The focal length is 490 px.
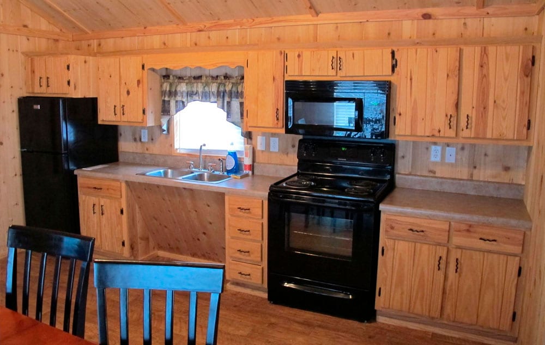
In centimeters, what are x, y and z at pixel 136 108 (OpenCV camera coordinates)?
(-117, -55, 417)

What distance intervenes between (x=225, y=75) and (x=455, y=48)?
184 centimetres

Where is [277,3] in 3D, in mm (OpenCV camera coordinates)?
(34, -1248, 3576)

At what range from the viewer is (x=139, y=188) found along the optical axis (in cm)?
413

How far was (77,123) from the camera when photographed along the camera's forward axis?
4.27 meters

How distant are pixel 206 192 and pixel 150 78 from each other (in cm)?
113

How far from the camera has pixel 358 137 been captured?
3402 millimetres

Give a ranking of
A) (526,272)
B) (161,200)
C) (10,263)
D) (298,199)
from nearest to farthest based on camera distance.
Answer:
(10,263), (526,272), (298,199), (161,200)

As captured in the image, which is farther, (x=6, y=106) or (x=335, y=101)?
(x=6, y=106)

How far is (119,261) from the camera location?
1.63 meters

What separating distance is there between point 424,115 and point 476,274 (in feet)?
3.46

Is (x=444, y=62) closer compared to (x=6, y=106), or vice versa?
(x=444, y=62)

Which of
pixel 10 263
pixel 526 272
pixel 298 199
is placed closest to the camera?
pixel 10 263

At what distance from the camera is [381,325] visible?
327 cm

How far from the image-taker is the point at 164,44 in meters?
4.29

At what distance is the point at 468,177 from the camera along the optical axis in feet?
11.1

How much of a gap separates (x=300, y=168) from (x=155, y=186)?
1.22 meters

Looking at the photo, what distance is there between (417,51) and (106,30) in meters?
2.93

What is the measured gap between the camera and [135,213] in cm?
425

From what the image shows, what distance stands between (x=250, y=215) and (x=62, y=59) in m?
2.25

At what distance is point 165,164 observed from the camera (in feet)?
14.8

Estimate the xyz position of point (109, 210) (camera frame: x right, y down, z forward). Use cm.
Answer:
(-141, 33, 418)

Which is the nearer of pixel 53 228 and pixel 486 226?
pixel 486 226
